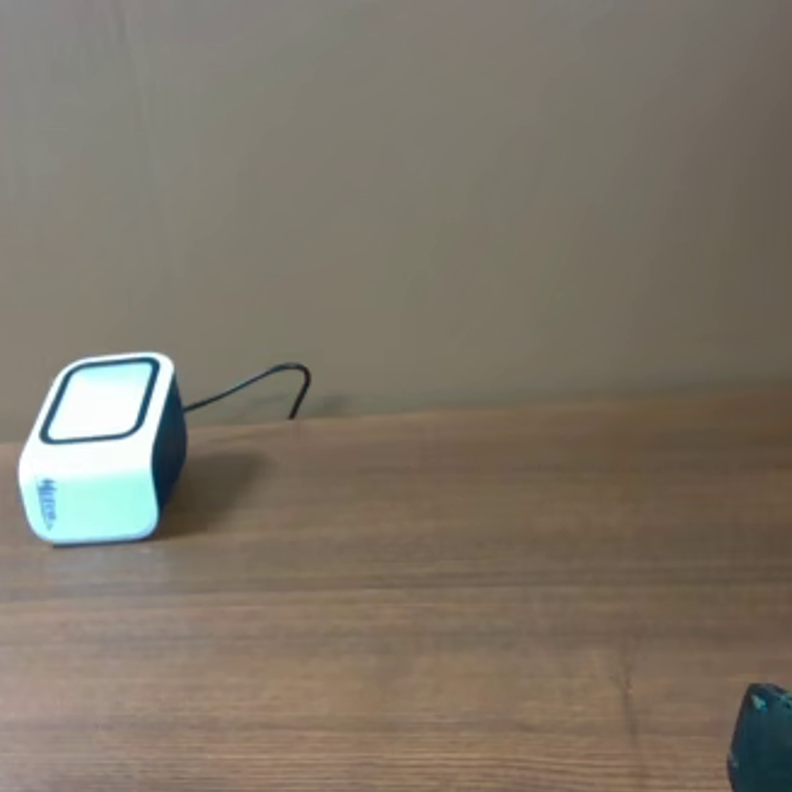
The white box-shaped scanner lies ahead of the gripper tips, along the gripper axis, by 36.4 cm.
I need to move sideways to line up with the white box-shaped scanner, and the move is 16.0 cm to the left.
